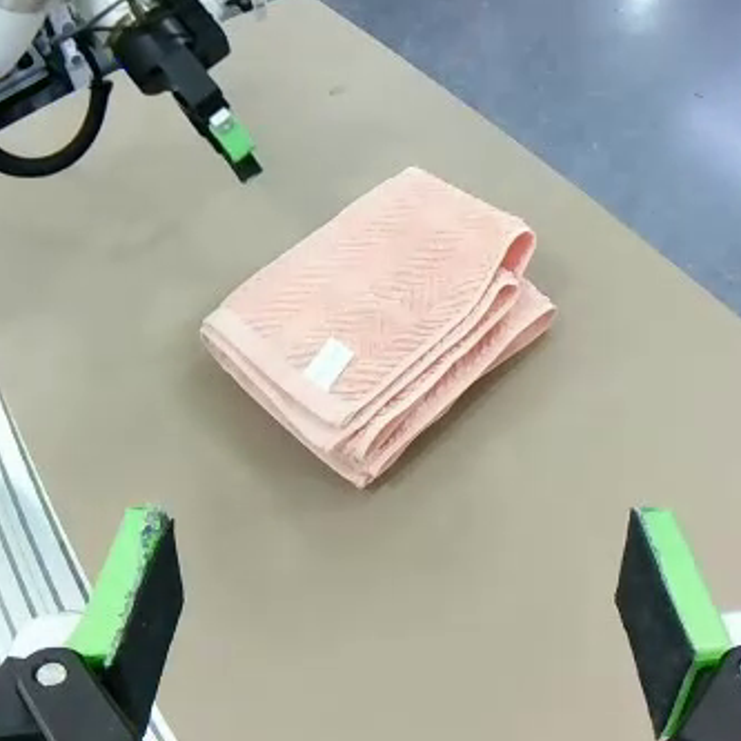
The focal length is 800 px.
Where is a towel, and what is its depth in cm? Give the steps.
Position in the image: (361, 334)
Endpoints: (272, 413), (501, 212)
Size in the image = √((501 - 272)² + (413 - 212)²) = 305 px
Physical size ≈ 26.4 cm
Distance from the camera = focal length · physical size / size in the image = 800 · 26.4 / 305 = 69.2 cm
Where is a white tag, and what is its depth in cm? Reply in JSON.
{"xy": [325, 363], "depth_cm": 62.1}
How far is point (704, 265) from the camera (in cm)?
184.8
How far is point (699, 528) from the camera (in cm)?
57.1
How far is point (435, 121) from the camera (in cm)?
89.7
